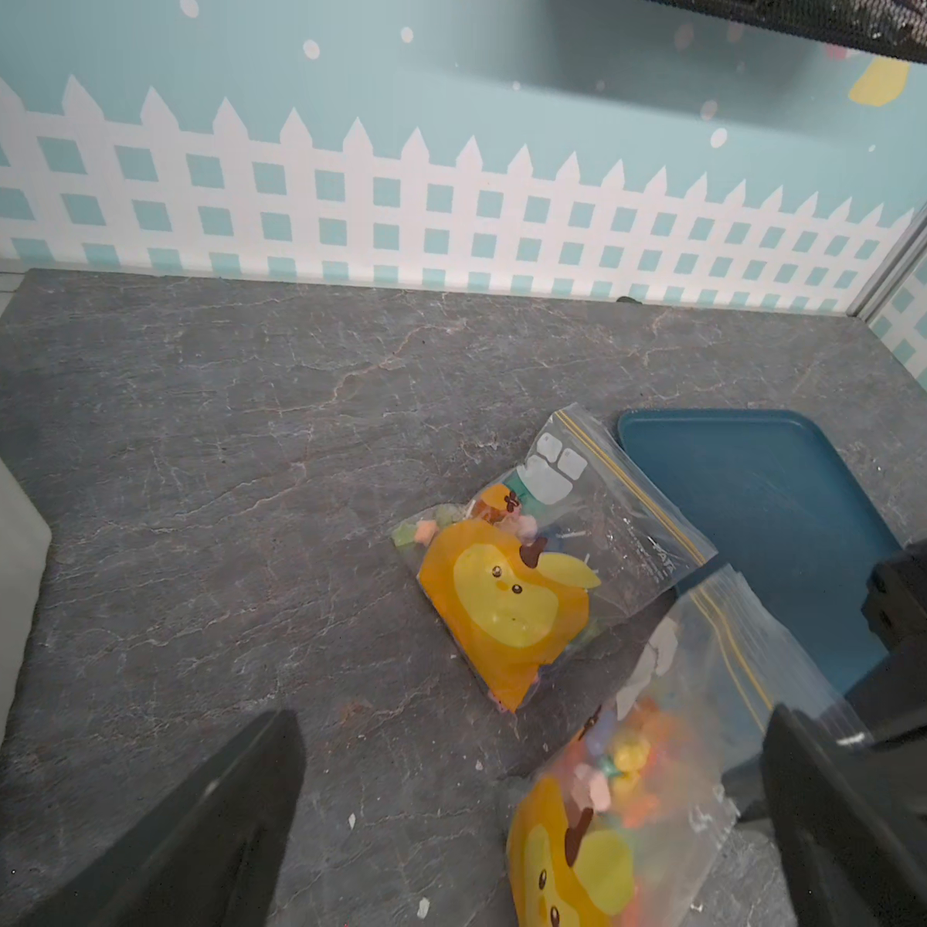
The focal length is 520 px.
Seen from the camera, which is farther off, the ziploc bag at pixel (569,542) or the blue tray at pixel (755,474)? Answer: blue tray
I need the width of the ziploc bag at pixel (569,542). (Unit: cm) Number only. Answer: 14.1
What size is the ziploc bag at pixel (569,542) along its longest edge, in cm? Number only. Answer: 19.9
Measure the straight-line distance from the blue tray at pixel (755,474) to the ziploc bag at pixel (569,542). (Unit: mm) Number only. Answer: 268
